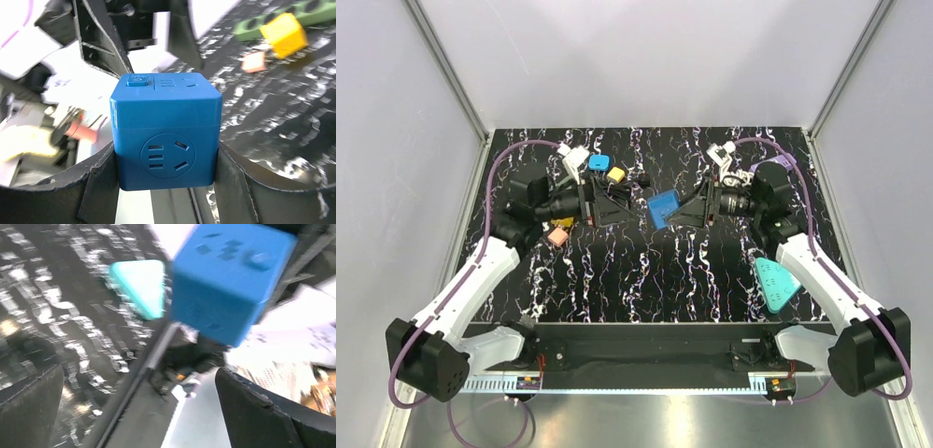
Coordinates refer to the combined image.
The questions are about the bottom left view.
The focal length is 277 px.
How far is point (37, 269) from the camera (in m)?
0.446
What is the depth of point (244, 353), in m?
0.515
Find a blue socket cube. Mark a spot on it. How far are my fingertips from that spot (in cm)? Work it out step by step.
Where the fingertips would meet: at (139, 372), depth ~ 14.9 cm
Blue socket cube: at (230, 277), depth ~ 15.6 cm
Forward = object depth - fingertip depth = 15.6 - 14.9 = 0.7 cm
Right of the fingertips ~ 5.2 cm
Down from the fingertips ~ -5.3 cm
Total distance = sqrt(forward**2 + right**2 + down**2) = sqrt(0.7**2 + 5.2**2 + (-5.3)**2) = 7.5 cm
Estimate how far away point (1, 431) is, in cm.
8.4
